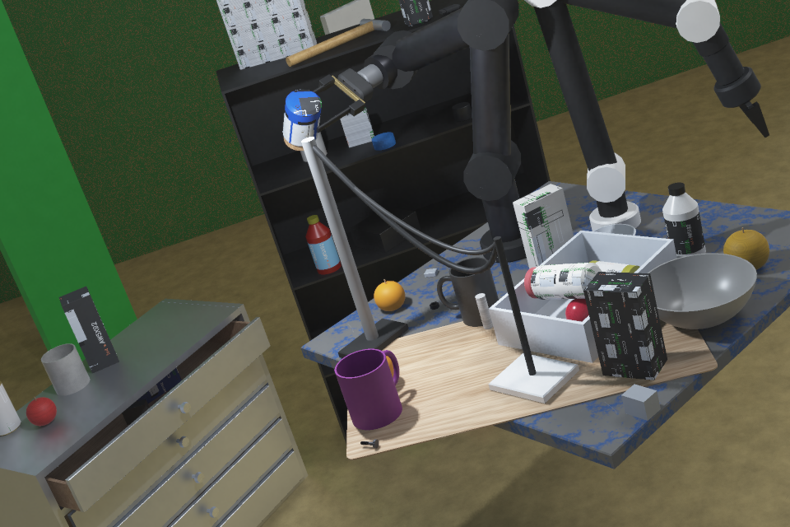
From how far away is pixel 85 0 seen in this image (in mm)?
4686

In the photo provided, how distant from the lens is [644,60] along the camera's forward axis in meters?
5.288

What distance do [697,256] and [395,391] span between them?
1.902 feet

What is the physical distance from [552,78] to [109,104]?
2.032 metres

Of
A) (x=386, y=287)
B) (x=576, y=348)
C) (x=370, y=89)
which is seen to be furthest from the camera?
(x=370, y=89)

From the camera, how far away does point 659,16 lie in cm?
203.8

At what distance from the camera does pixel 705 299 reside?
1.922m

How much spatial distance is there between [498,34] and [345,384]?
71.9cm

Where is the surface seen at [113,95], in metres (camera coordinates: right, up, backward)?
(-1.230, 0.734, -4.852)

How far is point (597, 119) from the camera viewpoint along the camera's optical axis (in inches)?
85.47

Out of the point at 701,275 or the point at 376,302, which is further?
the point at 376,302

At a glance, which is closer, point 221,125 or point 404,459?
point 404,459

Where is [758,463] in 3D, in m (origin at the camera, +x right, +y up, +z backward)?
(0.878, -0.482, -2.687)

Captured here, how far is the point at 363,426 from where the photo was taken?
185.7 centimetres

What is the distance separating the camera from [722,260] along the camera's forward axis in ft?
6.304

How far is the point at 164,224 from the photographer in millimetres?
5112

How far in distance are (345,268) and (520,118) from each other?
1172mm
